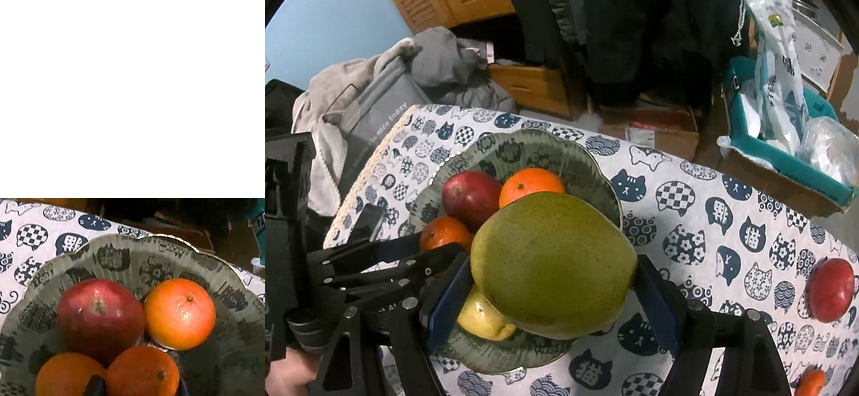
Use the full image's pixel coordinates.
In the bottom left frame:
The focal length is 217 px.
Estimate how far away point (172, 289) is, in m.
0.178
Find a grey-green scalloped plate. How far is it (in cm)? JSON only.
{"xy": [107, 246], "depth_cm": 22.7}
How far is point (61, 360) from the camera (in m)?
0.140
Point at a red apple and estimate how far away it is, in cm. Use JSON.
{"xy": [100, 317], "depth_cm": 15.1}
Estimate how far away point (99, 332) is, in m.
0.152
